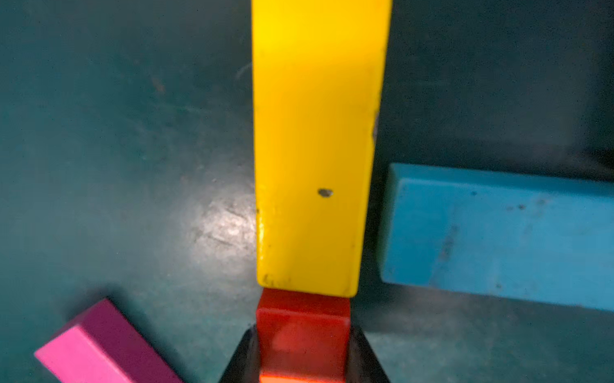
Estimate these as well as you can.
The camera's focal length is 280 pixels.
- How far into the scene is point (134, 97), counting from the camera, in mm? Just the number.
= 84
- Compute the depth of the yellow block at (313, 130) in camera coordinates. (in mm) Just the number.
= 70
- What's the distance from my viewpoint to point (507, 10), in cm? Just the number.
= 7.1
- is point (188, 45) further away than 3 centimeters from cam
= yep
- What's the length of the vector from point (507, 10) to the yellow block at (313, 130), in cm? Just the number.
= 5.5
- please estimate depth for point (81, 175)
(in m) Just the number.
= 0.093
